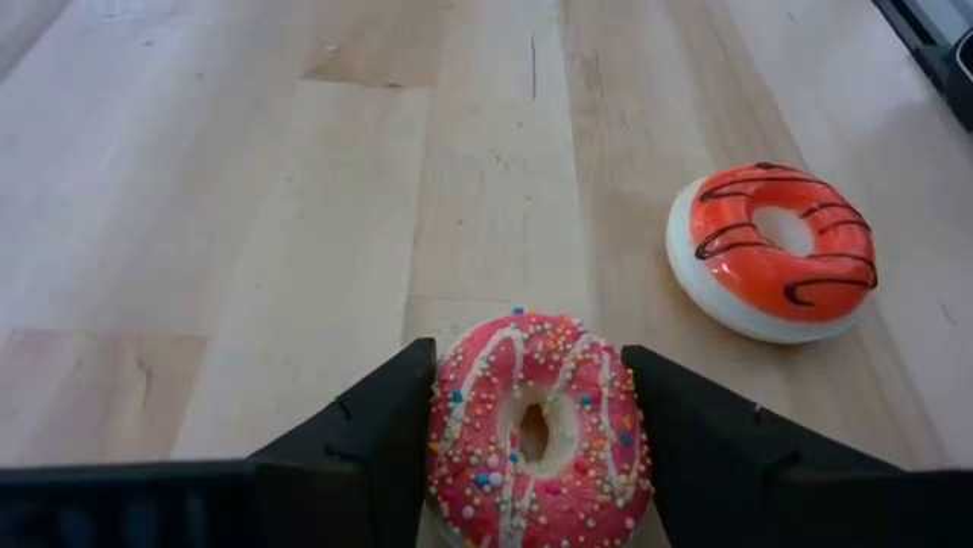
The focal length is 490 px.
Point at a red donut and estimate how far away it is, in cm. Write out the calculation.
Pixel: (773, 250)
Edge pixels: (673, 202), (865, 298)
Size in pixels = √((865 - 673)² + (298 - 202)²) = 215 px
True size ≈ 4.8 cm
Depth = focal length · true size / size in pixels = 490 · 4.8 / 215 = 10.9 cm
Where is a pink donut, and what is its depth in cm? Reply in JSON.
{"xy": [535, 434], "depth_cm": 9.5}
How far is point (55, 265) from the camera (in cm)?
11.7
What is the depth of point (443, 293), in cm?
12.2
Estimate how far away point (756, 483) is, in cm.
6.1
